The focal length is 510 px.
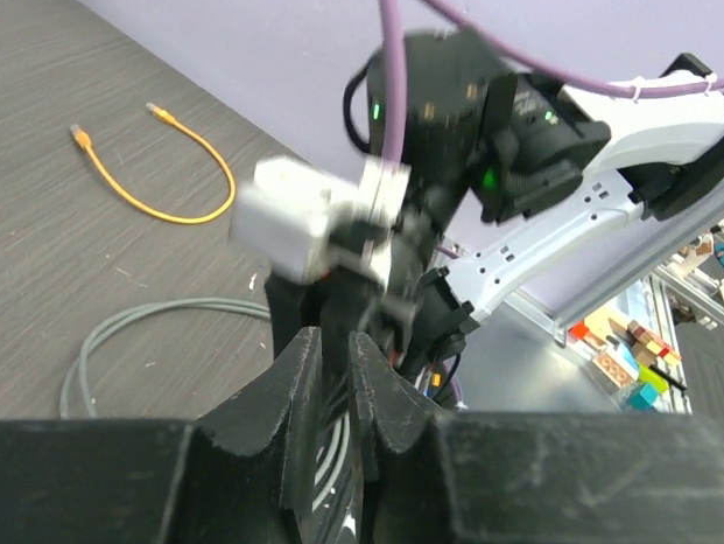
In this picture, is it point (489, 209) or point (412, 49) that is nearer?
point (412, 49)

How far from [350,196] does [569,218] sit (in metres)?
0.362

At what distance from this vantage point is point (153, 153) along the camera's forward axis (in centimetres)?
66.0

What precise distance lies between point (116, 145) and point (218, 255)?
0.670ft

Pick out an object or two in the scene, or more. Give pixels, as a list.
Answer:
- orange cable [184,218]

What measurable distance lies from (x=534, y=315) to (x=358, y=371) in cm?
80.6

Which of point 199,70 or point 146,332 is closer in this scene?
point 146,332

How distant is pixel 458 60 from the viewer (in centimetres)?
23.3

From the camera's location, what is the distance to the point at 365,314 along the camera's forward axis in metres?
0.232

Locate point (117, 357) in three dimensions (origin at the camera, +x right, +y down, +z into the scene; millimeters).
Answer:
(-234, 82, 468)

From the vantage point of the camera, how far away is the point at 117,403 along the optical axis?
44.3cm

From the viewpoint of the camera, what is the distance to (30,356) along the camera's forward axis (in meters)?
0.431

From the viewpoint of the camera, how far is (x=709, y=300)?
1224 mm

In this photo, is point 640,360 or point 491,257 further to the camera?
point 640,360

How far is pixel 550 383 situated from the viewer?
77.1 centimetres

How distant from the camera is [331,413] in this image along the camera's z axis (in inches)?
11.49

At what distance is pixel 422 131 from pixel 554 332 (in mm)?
715

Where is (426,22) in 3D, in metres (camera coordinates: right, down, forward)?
(0.086, -0.335, 0.684)
